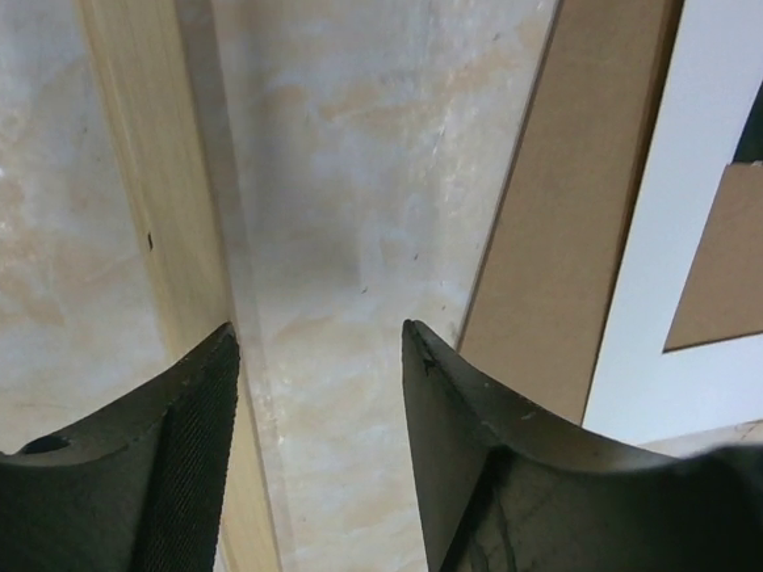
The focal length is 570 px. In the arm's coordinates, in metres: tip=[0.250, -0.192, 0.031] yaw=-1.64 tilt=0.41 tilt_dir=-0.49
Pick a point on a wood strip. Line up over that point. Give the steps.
Wood strip: pixel (537, 314)
Spot straight below the gripper: (308, 293)
Gap right in the image ~ 0.075 m
Gap up in the image ~ -0.015 m
Image right, in the arm's axes = (cos(yaw), sin(yaw)) = (cos(-1.64), sin(-1.64)) = (-0.069, -0.998)
Image up, in the arm's axes = (-sin(yaw), cos(yaw)) = (0.998, -0.069)
Move = gap right * image right + gap up * image up = 0.075 * (-0.069, -0.998) + (-0.015) * (0.998, -0.069) = (-0.020, -0.074) m
Target = tip + move = (0.250, -0.192) + (-0.020, -0.074) = (0.230, -0.266) m
Length of the move = sqrt((-0.020)**2 + (-0.074)**2) = 0.077 m
Lined up before moving (within 0.02 m)? 0.077 >= 0.02, so no
